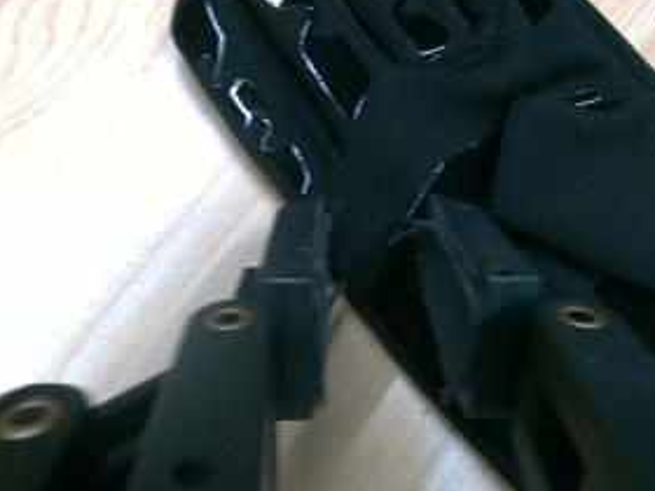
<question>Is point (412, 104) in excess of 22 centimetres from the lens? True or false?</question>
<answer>False.</answer>
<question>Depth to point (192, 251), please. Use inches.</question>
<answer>4.4 inches.</answer>
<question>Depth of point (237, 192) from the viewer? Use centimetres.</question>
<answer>11.7 centimetres.</answer>
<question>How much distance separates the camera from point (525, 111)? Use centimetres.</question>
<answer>12.2 centimetres.</answer>
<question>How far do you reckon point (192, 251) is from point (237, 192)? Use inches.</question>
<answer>0.7 inches.</answer>
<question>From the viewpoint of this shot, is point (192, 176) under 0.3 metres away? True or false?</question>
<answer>True.</answer>
